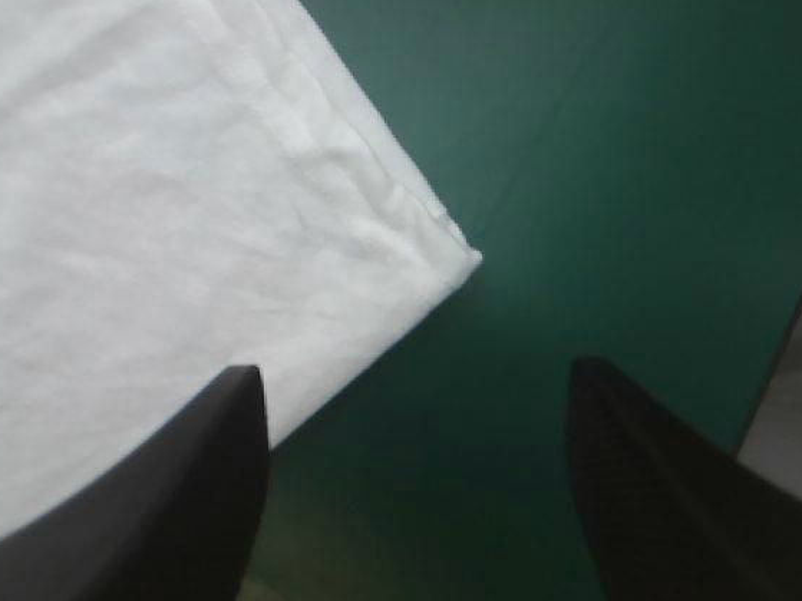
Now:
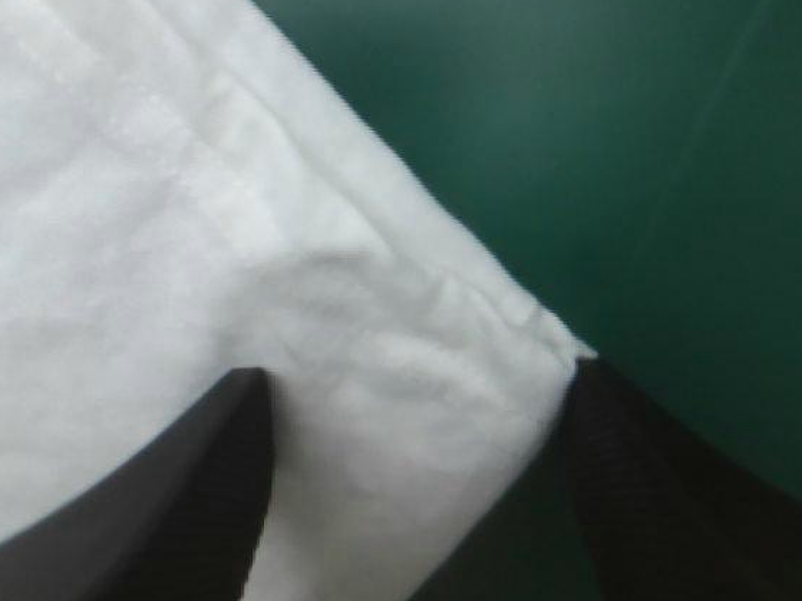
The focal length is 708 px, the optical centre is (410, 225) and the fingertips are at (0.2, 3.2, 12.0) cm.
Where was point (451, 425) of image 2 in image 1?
[387, 276]
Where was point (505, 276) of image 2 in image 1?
[429, 190]
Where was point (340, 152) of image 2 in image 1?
[349, 104]
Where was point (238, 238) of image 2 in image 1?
[285, 140]
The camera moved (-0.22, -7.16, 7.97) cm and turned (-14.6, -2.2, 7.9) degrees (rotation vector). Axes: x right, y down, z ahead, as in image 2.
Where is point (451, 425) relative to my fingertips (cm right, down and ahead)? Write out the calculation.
Match in image 1: (387, 276)
Lens distortion: small
Corrected for the turn = (387, 276) rotated by (14.6, 2.2, -7.9) degrees = (409, 95)
Shift in y = 95 - 425 = -330 px
Pixels from centre = 95 - 225 = -130 px
Depth = (focal length × move down - pixels from centre × move ahead) / shift = (708 × (-7.16) - (-130) × 7.97) / (-330) = (-5069.28 - (-1036.1)) / (-330) = -4033.18 / (-330) = 12.2 cm
Right of the camera = (x - centre x) × depth / focal length = (451 - 410) × 12.2 / 708 = 0.7 cm
Down from the camera = (y - centre y) × depth / focal length = (425 - 225) × 12.2 / 708 = 3.4 cm
From the fingertips = (right, down, depth) - fingertips = (0.7, 3.4, 12.2) - (0.2, 3.2, 12.0) = (0.5, 0.2, 0.2) cm
If I closed now, would that point be between the fingertips? yes
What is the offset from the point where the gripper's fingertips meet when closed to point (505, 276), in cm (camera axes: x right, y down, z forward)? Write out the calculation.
Match in image 1: (429, 190)
Lens distortion: small
Corrected for the turn = (429, 190) rotated by (14.6, 2.2, -7.9) degrees = (440, -1)
Shift in y = -1 - 276 = -277 px
Pixels from centre = -1 - 225 = -226 px
Depth = (focal length × move down - pixels from centre × move ahead) / shift = (708 × (-7.16) - (-226) × 7.97) / (-277) = (-5069.28 - (-1801.22)) / (-277) = -3268.06 / (-277) = 11.8 cm
Right of the camera = (x - centre x) × depth / focal length = (505 - 410) × 11.8 / 708 = 1.6 cm
Down from the camera = (y - centre y) × depth / focal length = (276 - 225) × 11.8 / 708 = 0.9 cm
From the fingertips = (right, down, depth) - fingertips = (1.6, 0.9, 11.8) - (0.2, 3.2, 12.0) = (1.4, -2.3, -0.2) cm
If I closed now, would that point be between the fingertips? no
